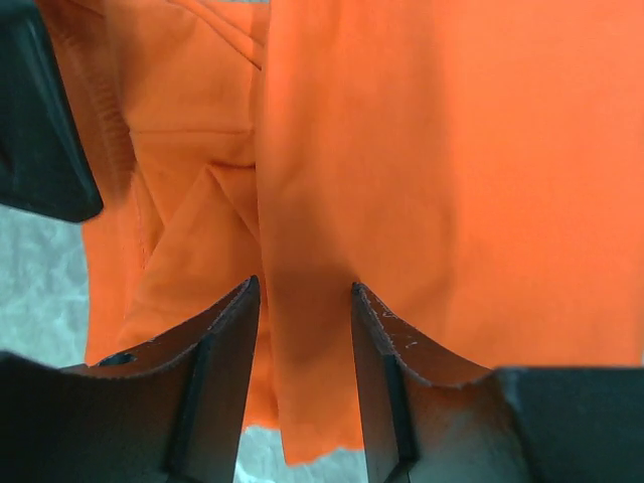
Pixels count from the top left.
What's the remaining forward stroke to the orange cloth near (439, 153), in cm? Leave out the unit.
4.9
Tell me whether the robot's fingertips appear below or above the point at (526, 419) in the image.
above
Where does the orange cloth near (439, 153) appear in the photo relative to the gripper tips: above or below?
above
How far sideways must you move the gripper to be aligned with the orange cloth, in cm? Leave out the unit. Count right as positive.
+5.3
